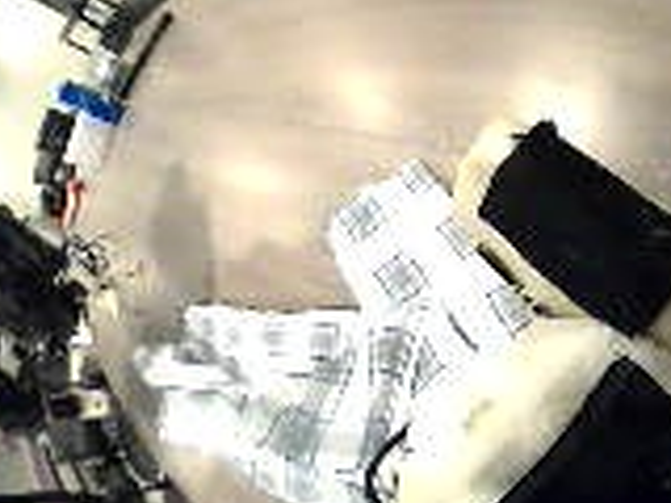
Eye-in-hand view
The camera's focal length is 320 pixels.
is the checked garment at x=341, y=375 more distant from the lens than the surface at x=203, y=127 no
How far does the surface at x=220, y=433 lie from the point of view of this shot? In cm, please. 28.3 cm
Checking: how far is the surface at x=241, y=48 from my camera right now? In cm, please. 49.9 cm
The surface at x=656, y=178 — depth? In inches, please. 6.0 in
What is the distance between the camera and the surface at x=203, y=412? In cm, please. 30.2 cm
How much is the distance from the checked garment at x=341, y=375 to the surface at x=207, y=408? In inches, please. 6.8 in
